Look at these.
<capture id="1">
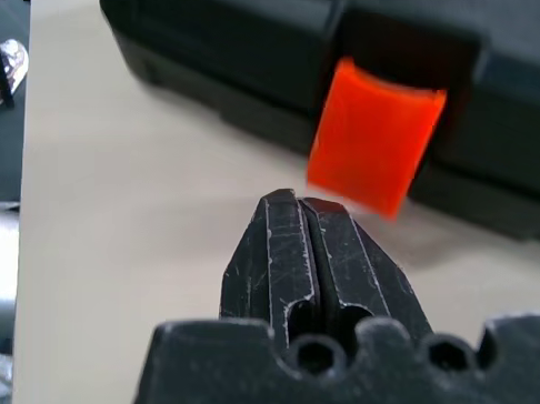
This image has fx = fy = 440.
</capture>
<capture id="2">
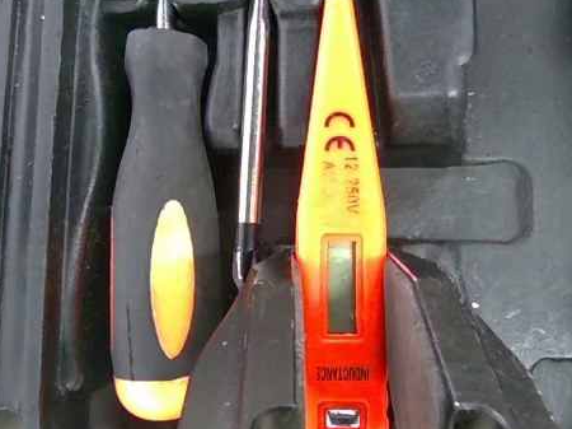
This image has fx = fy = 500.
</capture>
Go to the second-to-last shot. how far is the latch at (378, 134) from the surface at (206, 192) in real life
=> About 2.6 in.
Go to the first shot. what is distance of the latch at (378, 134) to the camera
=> It's 4.4 in away.
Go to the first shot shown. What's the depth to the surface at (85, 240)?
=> Its depth is about 5.7 in.
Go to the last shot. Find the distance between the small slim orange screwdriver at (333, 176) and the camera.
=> The depth is 3.7 in.
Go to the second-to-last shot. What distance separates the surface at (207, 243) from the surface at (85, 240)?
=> Approximately 1.6 in.
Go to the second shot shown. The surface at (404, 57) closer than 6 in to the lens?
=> Yes.
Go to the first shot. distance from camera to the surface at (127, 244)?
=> 5.6 in from the camera.
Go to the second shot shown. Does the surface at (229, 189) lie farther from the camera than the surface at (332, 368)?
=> Yes.
